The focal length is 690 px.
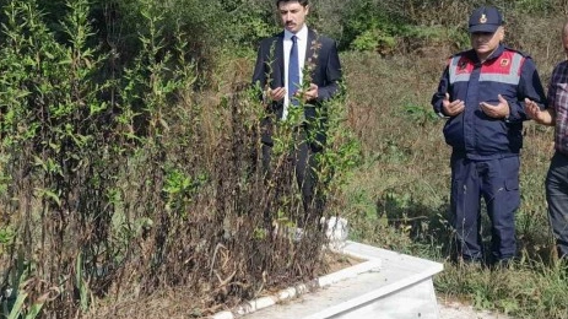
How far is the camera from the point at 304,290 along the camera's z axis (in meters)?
3.31

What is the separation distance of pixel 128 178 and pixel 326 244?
112cm

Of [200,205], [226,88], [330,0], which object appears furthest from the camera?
[330,0]

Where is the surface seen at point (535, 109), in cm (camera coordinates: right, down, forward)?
(159, -31, 432)

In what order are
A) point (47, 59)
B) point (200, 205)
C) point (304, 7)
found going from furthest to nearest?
point (304, 7) > point (200, 205) > point (47, 59)

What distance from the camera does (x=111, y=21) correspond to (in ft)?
34.6

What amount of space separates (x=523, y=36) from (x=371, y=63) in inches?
111

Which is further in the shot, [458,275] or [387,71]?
[387,71]

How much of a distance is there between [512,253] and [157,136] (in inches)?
109

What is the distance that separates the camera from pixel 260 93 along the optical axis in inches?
148

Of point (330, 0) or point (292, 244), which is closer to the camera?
point (292, 244)

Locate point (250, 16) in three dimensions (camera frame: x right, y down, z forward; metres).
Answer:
(-0.72, -3.12, 14.96)

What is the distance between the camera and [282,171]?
3516 mm

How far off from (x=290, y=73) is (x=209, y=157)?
1075 millimetres

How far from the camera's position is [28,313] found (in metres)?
2.47

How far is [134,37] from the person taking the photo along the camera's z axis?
1040cm

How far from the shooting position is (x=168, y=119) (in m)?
3.40

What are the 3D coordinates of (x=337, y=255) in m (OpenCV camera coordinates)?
(0.30, 0.53, 3.80)

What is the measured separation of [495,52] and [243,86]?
183 centimetres

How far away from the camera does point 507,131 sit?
176 inches

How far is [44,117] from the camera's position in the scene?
2.67m

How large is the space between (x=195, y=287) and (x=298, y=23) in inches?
75.2

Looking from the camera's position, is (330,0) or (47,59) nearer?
(47,59)
